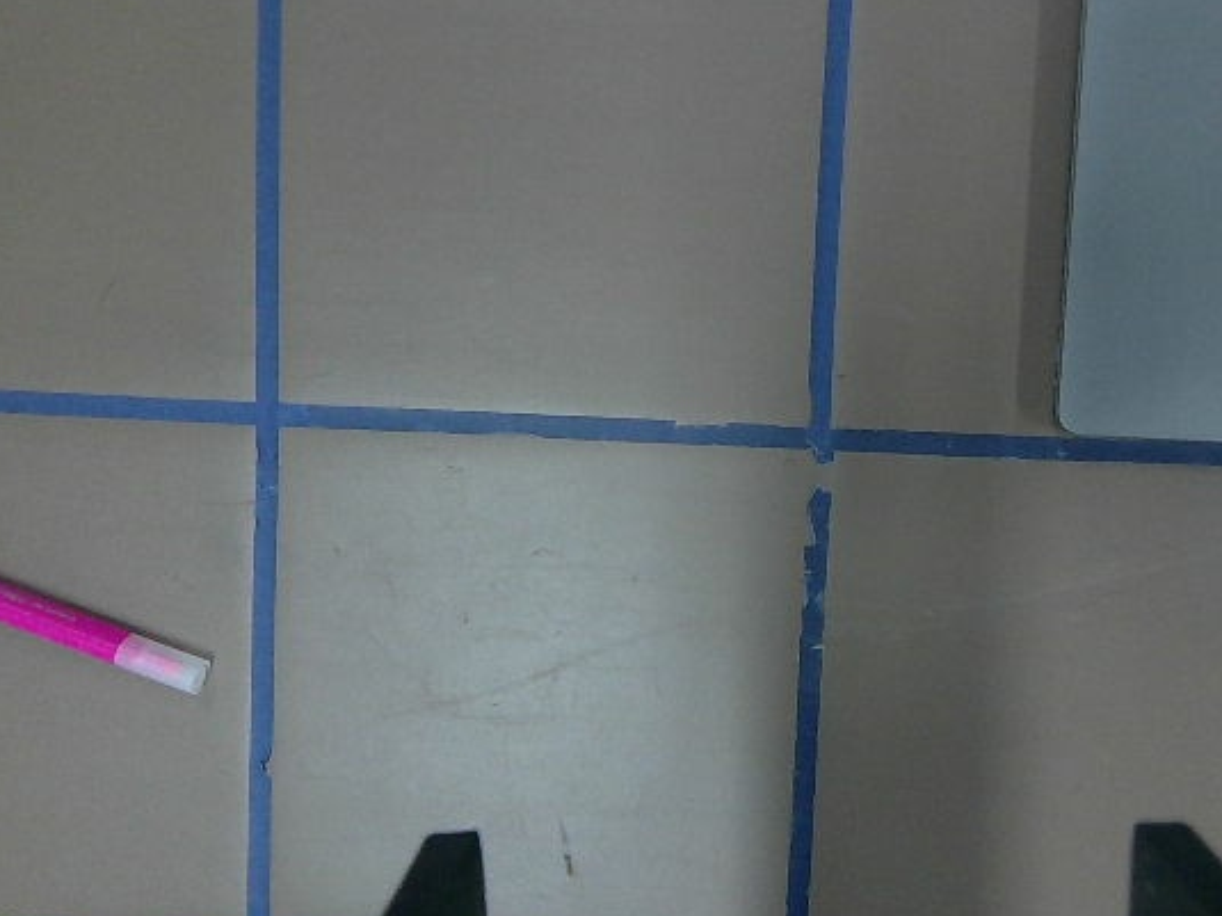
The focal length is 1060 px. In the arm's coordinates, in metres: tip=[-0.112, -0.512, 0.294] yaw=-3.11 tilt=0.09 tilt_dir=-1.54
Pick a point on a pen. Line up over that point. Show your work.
Pen: pixel (30, 613)
Where the gripper would land: (754, 583)
Offset right in the picture ≈ -0.313 m
Offset up in the picture ≈ -0.005 m
Picture right, in the arm's axes = (cos(yaw), sin(yaw)) = (cos(-3.11), sin(-3.11)) = (-1.000, -0.032)
Picture up, in the arm's axes = (-sin(yaw), cos(yaw)) = (0.032, -1.000)
Move = offset right * picture right + offset up * picture up = -0.313 * (-1.000, -0.032) + (-0.005) * (0.032, -1.000) = (0.313, 0.015) m
Target = tip + move = (-0.112, -0.512) + (0.313, 0.015) = (0.201, -0.497) m
Distance to move = sqrt(0.313^2 + 0.015^2) = 0.313 m
Already lined up (within 0.02 m)? 0.313 >= 0.02, so no
